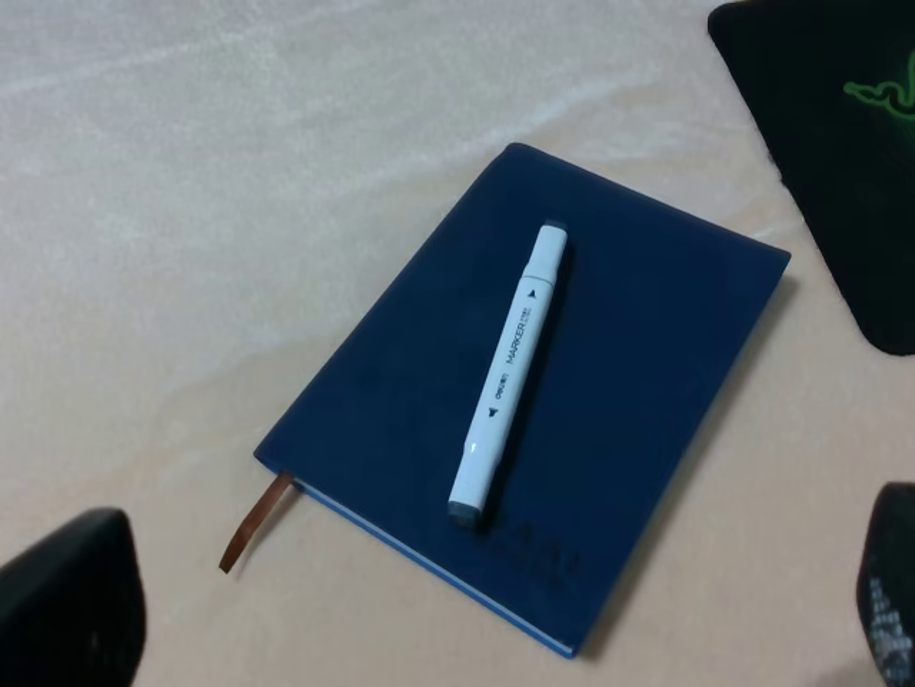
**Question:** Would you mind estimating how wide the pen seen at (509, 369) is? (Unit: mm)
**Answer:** 16 millimetres

